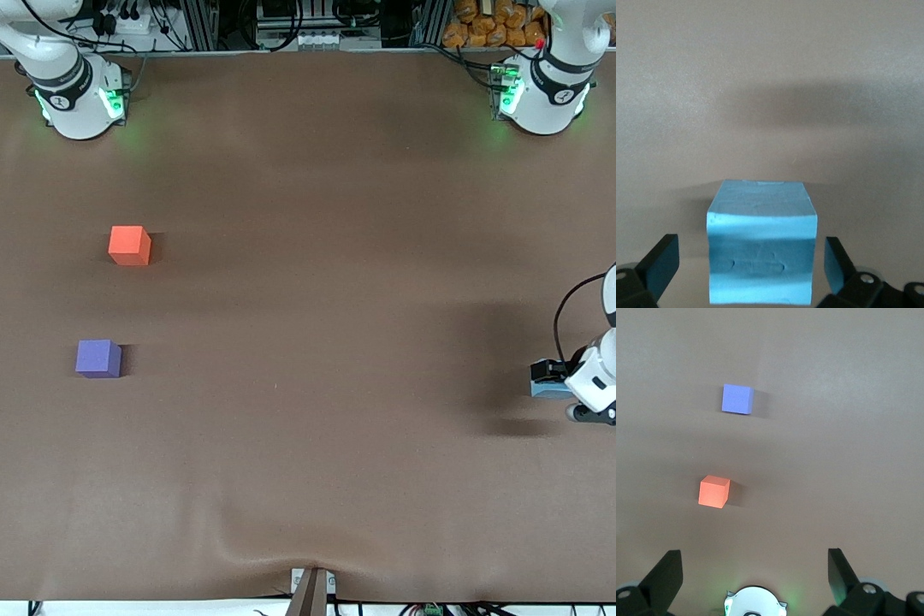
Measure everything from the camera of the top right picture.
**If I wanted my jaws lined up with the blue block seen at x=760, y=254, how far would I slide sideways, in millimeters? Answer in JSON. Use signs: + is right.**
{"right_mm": 6}

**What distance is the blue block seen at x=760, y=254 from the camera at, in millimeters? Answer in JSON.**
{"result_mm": 132}

